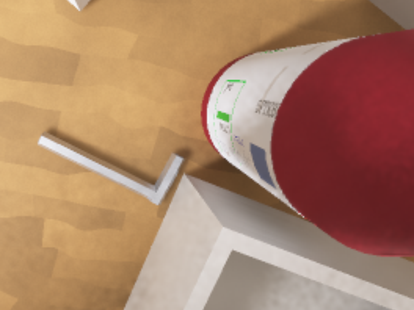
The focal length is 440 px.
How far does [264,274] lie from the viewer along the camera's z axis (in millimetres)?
256

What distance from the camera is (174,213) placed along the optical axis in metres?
0.22

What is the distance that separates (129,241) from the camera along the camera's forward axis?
23.9cm

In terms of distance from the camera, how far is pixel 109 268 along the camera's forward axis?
240mm

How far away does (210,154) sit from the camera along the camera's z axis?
24.0 centimetres

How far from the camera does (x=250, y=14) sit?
0.760ft
